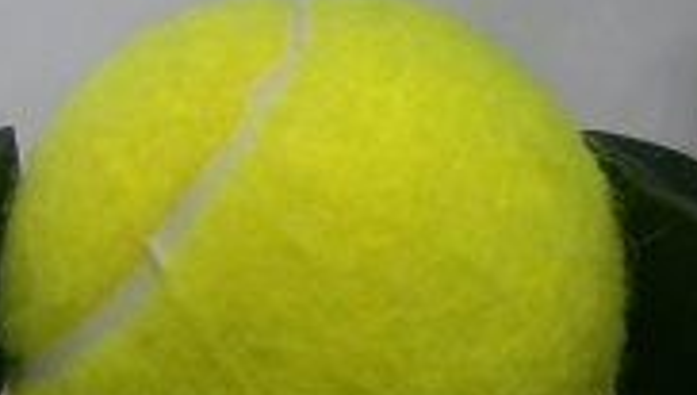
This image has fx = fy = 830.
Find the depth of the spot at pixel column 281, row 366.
6.3 centimetres
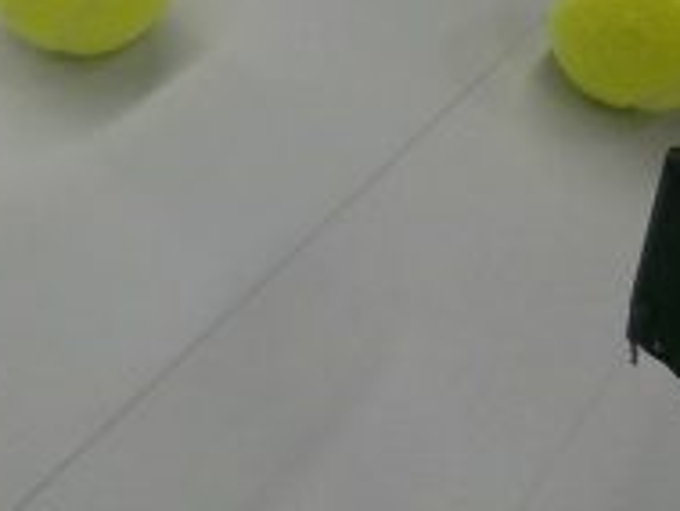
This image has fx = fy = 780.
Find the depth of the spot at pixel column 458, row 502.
20.2 centimetres
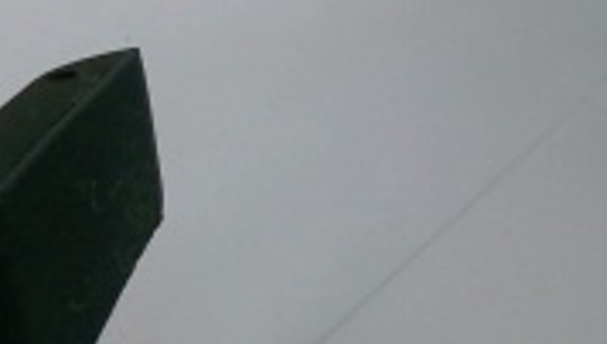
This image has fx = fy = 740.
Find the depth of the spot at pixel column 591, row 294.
30.1 centimetres
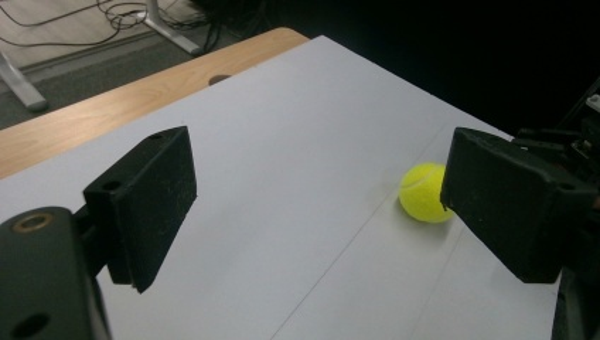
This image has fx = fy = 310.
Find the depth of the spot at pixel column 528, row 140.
36.2 centimetres
